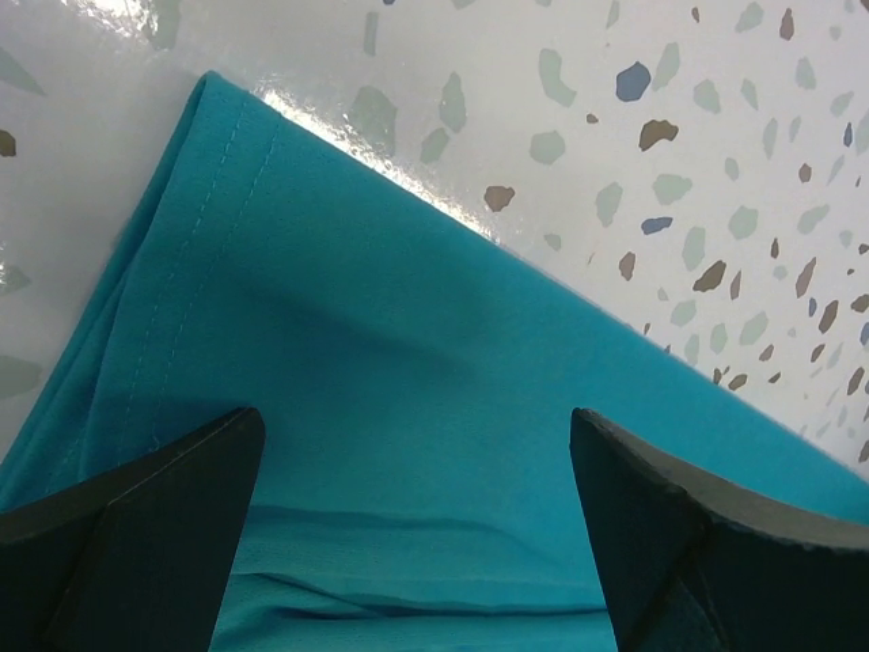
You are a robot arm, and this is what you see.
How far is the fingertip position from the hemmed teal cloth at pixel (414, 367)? Roughly 2.5 centimeters
